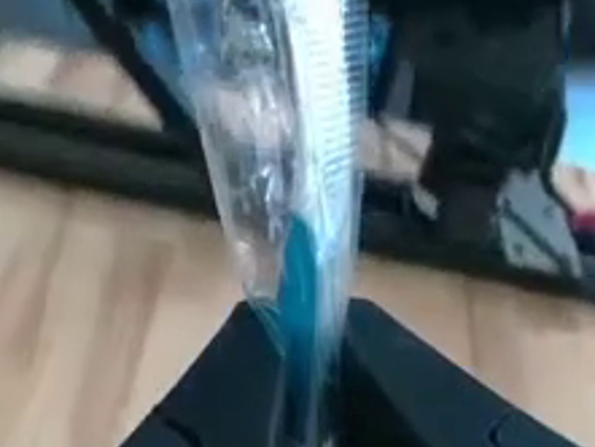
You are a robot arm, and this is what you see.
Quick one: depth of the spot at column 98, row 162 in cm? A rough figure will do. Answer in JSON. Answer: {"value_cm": 56}
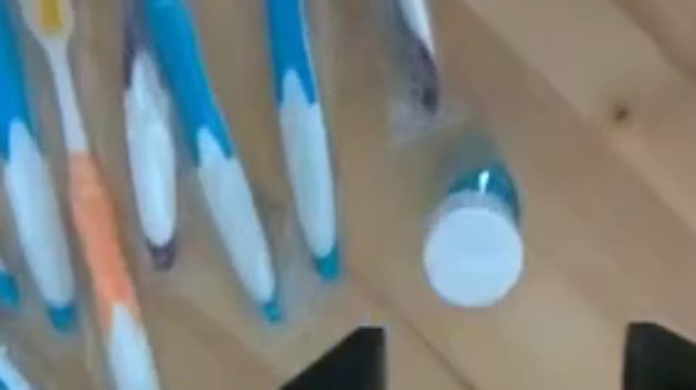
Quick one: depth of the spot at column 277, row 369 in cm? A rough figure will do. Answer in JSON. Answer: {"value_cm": 29}
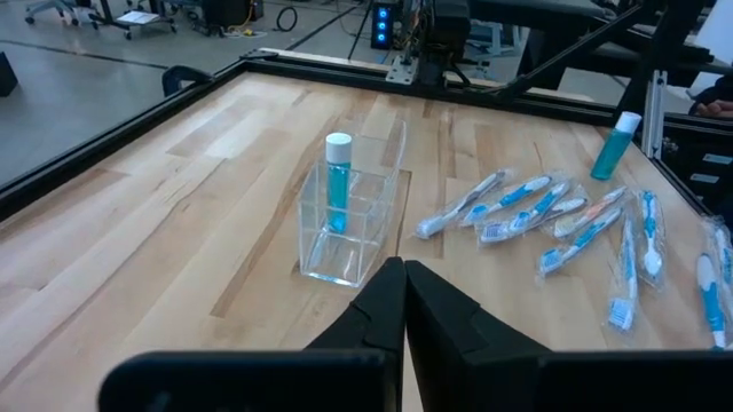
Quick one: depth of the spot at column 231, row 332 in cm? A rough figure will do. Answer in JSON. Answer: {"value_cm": 25}
